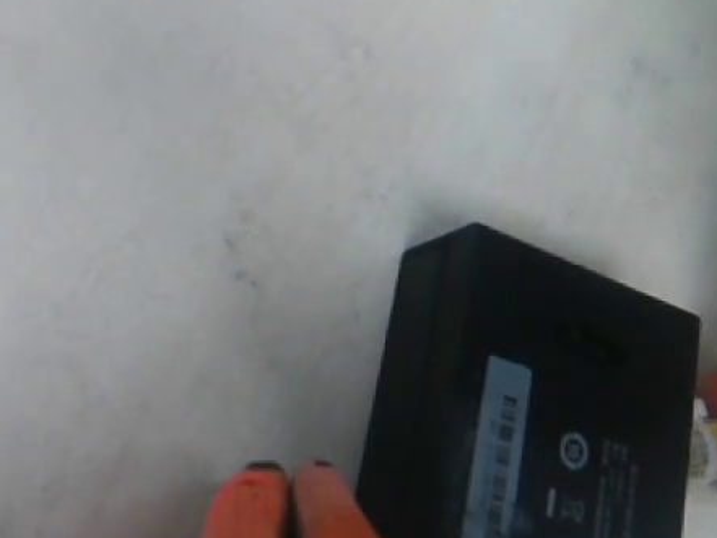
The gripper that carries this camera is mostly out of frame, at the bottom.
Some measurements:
camera depth of the black network box seen at (521, 485) (m): 0.126
TCP lateral offset to the black network box seen at (521, 485) (m): right 0.036
